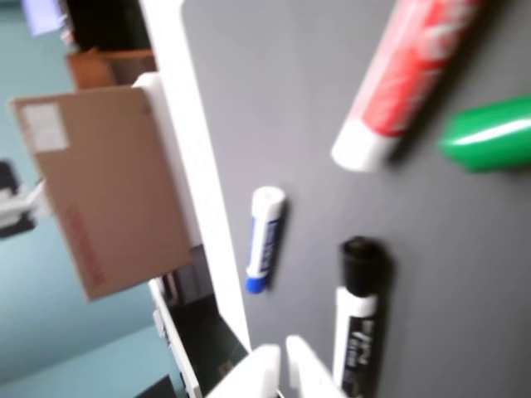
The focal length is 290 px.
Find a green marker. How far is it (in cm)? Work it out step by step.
Location: (485, 138)
Edges: (483, 107), (493, 169)
Span in the image = sqrt((493 - 483)^2 + (169 - 107)^2) = 63 px
Physical span ≈ 1.6 cm
Depth = focal length * physical span / span in the image = 290 * 1.6 / 63 = 7.4 cm
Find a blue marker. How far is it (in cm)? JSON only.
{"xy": [268, 198], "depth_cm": 19.7}
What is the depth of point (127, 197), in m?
0.614
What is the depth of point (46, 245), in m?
2.262
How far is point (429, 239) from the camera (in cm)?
10.8
